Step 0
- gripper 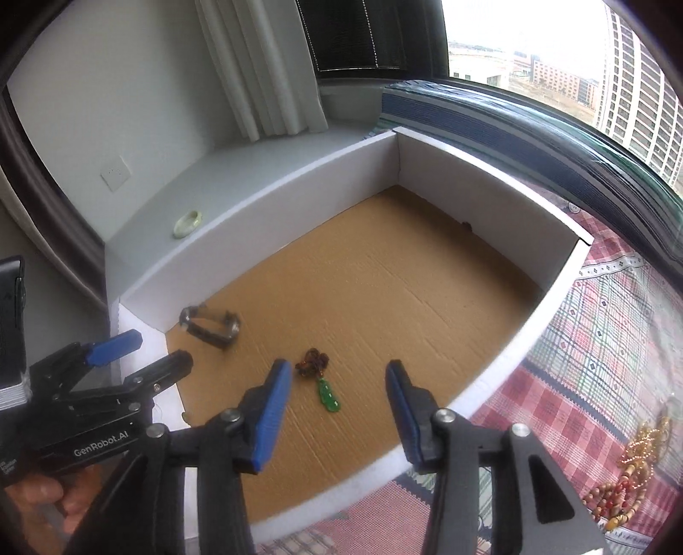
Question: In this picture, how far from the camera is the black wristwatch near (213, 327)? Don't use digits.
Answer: twelve inches

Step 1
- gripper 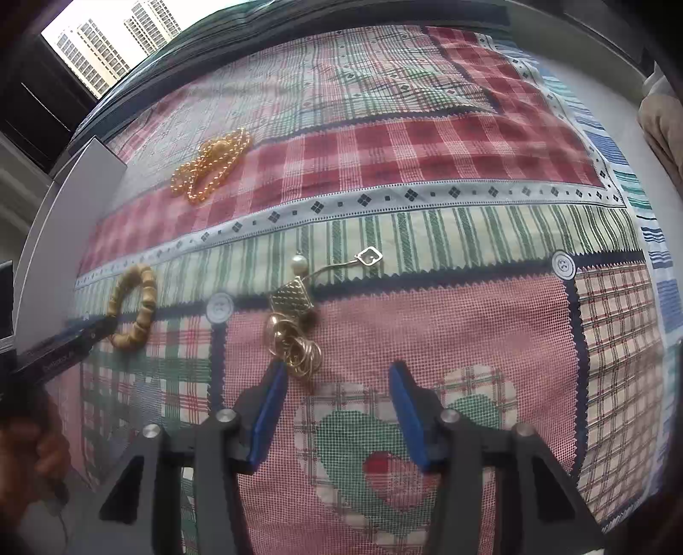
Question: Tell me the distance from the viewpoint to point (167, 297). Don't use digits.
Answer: seven inches

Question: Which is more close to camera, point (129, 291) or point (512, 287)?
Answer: point (512, 287)

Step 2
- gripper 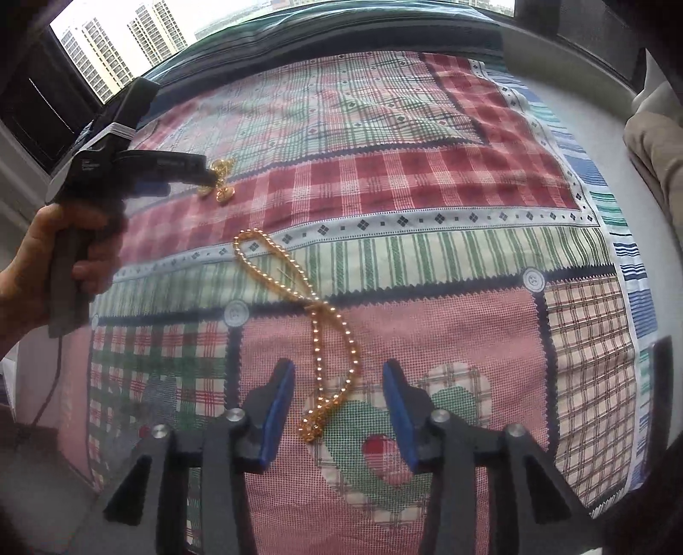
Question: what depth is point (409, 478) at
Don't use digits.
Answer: five inches

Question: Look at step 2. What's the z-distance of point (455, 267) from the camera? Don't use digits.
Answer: seven inches

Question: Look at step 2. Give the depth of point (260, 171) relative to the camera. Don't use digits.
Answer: ten inches

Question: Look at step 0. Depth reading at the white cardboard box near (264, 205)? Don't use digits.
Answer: twelve inches

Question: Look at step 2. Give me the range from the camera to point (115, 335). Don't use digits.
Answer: nine inches

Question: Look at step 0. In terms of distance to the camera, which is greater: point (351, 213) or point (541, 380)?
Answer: point (351, 213)

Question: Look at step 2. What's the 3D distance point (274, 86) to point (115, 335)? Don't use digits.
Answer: eighteen inches

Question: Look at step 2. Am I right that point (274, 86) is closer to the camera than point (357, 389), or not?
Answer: no

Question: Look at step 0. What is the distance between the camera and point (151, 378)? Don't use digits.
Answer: four inches

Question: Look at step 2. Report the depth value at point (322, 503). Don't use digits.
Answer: five inches

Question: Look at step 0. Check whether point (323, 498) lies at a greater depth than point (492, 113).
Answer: no

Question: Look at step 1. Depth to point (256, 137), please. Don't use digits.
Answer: nine inches

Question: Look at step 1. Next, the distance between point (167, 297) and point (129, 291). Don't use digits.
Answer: three inches

